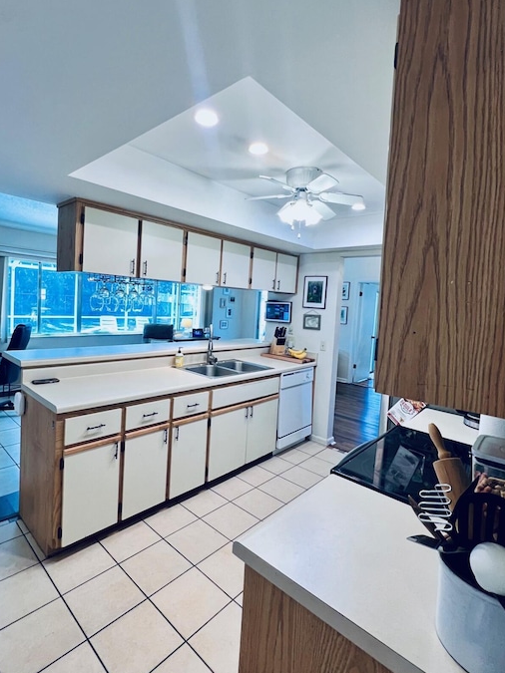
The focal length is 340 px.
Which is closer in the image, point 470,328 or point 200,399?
point 470,328

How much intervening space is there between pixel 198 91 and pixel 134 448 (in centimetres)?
197

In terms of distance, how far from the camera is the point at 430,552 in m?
0.95

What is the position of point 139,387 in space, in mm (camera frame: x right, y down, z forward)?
(-786, 343, 2290)

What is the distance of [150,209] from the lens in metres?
2.45

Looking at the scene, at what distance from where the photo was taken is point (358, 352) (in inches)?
285

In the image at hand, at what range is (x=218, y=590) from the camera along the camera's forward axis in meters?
1.83

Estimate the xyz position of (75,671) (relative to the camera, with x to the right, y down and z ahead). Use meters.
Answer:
(-0.72, 1.35, 1.38)

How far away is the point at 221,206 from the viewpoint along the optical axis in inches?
108

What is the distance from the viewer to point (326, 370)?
3.93 m

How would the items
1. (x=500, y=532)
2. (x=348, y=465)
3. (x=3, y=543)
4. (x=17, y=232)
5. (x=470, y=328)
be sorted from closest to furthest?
(x=470, y=328)
(x=500, y=532)
(x=348, y=465)
(x=3, y=543)
(x=17, y=232)

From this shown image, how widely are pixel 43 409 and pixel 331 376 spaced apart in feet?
9.49

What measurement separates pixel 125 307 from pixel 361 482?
6.08 m

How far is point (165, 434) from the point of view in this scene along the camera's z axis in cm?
235

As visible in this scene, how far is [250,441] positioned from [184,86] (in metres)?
2.72

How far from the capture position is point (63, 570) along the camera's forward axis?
1851 millimetres

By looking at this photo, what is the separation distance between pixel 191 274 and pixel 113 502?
1.85 meters

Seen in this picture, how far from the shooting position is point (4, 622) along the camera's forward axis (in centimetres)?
154

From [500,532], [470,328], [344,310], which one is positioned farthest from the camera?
[344,310]

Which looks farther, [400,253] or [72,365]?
[72,365]

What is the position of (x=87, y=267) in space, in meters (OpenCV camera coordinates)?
(-1.17, -0.49, 2.30)

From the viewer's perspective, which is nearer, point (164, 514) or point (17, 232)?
point (164, 514)

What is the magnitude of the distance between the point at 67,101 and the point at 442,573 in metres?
1.77
